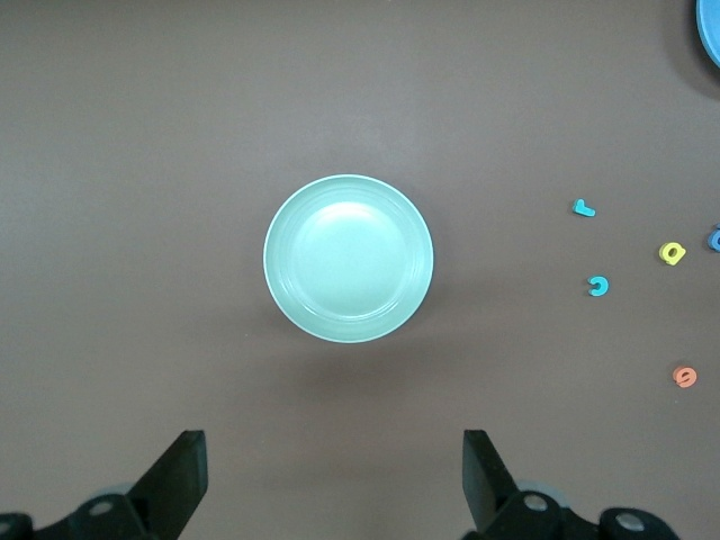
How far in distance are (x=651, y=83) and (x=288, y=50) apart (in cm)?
42.4

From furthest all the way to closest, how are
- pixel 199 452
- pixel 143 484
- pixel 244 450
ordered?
pixel 244 450 → pixel 199 452 → pixel 143 484

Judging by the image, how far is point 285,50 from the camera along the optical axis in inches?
19.50

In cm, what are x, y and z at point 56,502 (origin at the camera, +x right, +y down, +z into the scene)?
(-40.5, 30.0, 57.1)

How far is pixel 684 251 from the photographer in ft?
1.727

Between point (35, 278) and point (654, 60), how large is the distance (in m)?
0.782

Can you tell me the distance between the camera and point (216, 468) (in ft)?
1.859

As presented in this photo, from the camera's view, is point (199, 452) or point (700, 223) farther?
point (700, 223)

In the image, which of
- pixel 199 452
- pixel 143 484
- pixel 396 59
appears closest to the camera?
pixel 143 484

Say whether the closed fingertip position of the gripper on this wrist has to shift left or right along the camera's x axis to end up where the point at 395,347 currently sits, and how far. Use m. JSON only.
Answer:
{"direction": "right", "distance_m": 0.050}

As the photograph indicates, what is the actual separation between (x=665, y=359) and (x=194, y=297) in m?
0.600

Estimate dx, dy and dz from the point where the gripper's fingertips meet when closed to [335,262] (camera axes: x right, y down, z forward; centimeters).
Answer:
(-2.3, -7.7, 36.0)

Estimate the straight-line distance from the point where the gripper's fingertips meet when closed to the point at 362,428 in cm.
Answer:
41.9

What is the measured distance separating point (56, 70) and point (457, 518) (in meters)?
0.742

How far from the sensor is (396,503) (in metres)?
0.576

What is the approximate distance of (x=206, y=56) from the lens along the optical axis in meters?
0.495

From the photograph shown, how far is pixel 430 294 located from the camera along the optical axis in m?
0.537

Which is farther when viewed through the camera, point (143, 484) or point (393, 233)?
point (393, 233)

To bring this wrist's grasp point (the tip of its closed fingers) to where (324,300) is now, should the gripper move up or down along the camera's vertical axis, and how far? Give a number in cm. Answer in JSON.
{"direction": "up", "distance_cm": 3.1}

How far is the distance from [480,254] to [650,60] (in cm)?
29.6

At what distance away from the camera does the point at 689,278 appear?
21.18 inches

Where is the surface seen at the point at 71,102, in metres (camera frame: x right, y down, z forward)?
(-0.339, -0.200, 0.501)

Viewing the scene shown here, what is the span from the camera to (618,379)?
0.555 meters

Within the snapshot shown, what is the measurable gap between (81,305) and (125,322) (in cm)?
5.7

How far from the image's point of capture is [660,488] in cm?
57.7

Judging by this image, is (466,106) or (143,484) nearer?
(143,484)

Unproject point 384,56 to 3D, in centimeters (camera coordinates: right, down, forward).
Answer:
(2.4, -25.0, 49.8)
